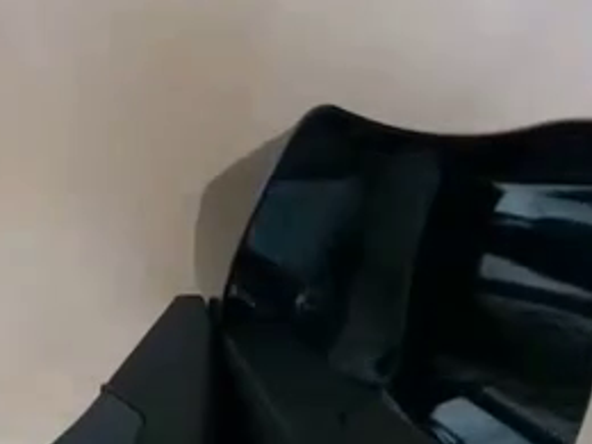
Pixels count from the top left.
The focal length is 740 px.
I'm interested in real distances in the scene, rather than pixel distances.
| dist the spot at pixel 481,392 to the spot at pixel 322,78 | 2.8 in |
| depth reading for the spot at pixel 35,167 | 6.0 in |
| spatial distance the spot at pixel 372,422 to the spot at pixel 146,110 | 4.0 in |
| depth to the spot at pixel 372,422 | 2.8 in |
